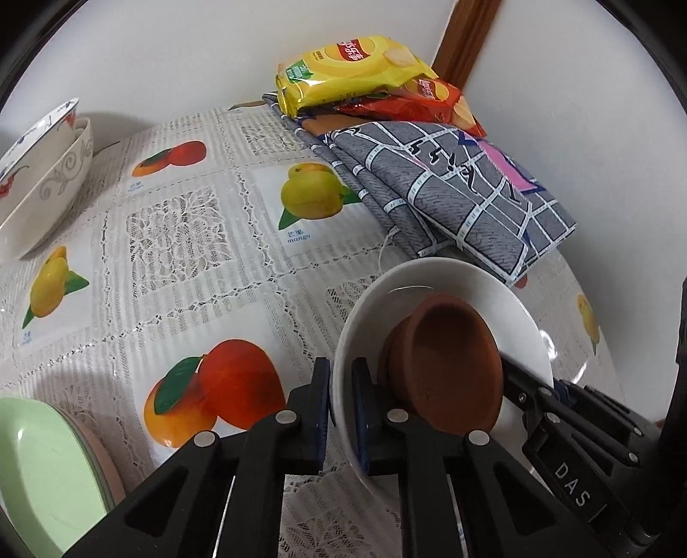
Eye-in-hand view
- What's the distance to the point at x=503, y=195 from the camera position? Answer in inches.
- That's 9in.
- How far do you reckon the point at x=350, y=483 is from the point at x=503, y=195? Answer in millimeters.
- Roughly 293mm.
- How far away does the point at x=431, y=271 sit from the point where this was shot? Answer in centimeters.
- I'd say 12cm.
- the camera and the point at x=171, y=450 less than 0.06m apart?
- No.
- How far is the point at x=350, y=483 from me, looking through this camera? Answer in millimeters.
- Its depth is about 118mm.
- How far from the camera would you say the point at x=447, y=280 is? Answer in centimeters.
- Roughly 13cm from the viewpoint.
